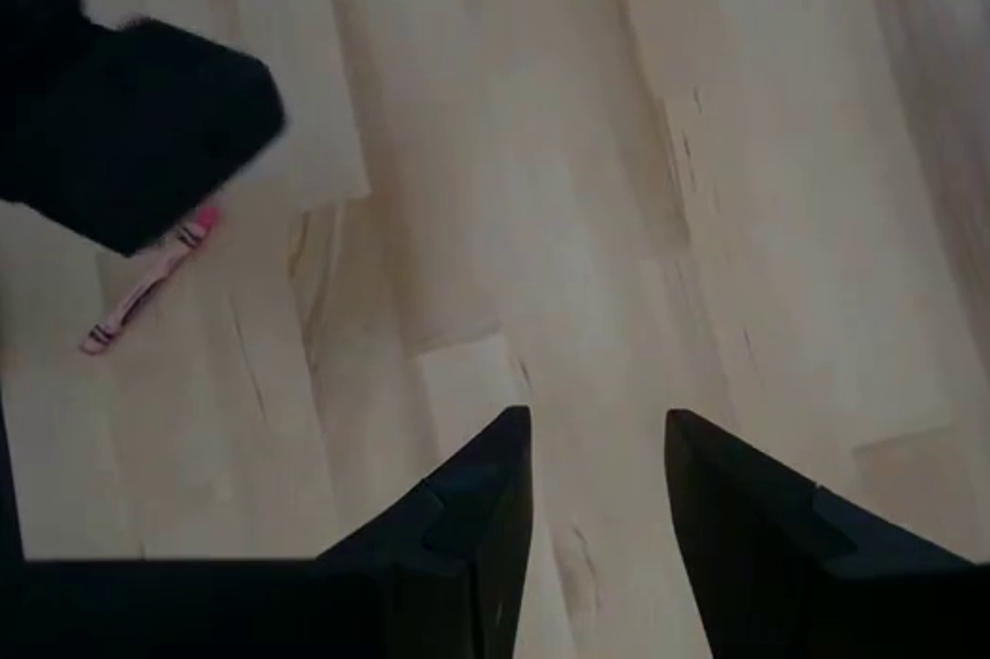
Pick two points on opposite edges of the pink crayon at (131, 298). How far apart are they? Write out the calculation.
True span ≈ 9.3 cm
Opposite edges: (84, 352), (216, 205)
Apparent span = √((216 - 84)² + (352 - 205)²) = 198 px
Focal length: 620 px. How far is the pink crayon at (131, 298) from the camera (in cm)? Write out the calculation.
Distance from the camera = focal length · true span / apparent span = 620 · 9.3 / 198 = 29.1 cm
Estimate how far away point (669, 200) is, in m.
0.284
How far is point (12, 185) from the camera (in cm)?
14.7
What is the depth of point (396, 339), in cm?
28.4
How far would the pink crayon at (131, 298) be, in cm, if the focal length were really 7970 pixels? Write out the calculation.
Distance from the camera = focal length · true span / apparent span = 7970 · 9.3 / 198 = 374.3 cm
